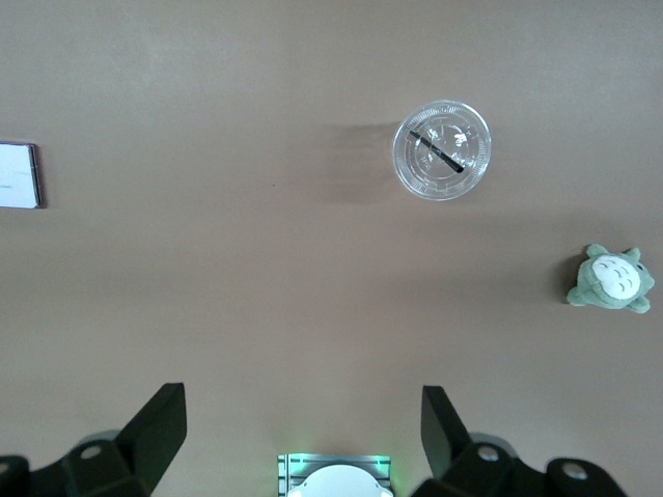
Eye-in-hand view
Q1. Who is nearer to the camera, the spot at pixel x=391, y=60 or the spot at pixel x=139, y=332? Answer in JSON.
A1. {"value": "spot at pixel x=391, y=60"}

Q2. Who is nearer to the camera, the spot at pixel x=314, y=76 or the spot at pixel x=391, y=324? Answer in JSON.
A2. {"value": "spot at pixel x=314, y=76"}

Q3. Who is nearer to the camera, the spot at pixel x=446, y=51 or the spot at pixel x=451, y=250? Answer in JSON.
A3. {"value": "spot at pixel x=446, y=51"}

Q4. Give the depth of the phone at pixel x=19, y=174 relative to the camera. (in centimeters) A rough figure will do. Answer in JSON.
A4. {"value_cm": 53}

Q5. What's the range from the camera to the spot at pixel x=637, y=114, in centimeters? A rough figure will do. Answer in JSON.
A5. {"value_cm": 52}

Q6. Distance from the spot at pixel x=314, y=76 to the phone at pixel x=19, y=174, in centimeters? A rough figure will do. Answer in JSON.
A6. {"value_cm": 41}

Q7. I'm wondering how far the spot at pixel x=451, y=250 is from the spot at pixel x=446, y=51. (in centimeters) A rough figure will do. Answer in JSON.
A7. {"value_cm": 26}

